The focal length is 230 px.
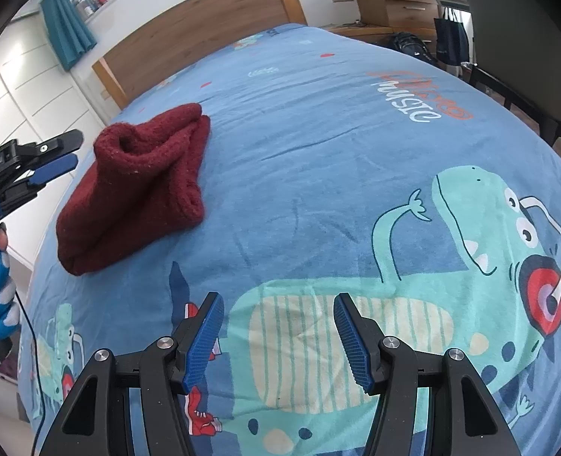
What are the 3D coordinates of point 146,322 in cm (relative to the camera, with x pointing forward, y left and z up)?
(18.4, 12.9, -9.0)

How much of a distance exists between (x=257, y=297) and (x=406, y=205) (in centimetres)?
13.9

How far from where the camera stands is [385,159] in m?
0.206

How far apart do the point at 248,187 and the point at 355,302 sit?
15.7 centimetres

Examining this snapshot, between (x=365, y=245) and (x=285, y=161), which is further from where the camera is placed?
(x=285, y=161)

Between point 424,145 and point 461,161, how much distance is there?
45mm

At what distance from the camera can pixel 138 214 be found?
0.228 m

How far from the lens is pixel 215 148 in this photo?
0.320m

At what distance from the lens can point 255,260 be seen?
0.183 meters

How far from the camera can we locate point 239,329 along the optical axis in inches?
6.17

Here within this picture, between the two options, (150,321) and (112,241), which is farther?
(112,241)

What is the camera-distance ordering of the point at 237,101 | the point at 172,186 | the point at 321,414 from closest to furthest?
the point at 321,414 → the point at 172,186 → the point at 237,101

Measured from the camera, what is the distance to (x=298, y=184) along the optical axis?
0.221m

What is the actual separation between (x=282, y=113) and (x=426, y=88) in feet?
0.808

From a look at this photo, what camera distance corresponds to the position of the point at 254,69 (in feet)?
1.876

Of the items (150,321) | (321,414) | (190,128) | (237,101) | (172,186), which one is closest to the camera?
(321,414)

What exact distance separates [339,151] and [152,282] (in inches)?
9.32

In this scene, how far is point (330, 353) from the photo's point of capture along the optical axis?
13.1 cm

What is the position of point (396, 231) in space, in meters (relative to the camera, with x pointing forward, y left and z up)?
(0.161, -0.088, -0.002)

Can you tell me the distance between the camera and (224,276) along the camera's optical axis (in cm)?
18.4

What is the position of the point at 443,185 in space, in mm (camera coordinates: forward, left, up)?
(169, -145, 39)

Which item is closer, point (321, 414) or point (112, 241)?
point (321, 414)

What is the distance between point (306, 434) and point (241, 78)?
28.12 inches
